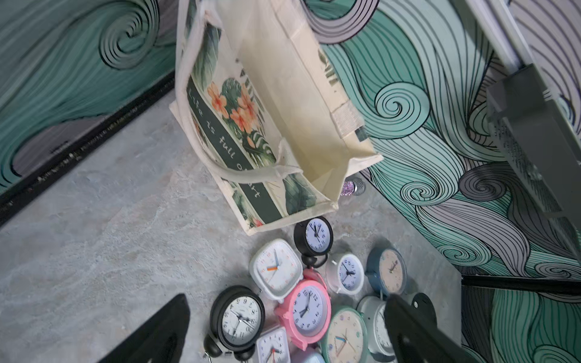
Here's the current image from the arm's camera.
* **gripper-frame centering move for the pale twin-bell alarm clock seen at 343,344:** right 122 millimeters / down 390 millimeters
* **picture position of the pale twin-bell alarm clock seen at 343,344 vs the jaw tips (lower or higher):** lower
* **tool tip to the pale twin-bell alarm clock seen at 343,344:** 447 millimeters
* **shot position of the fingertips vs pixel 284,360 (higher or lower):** higher
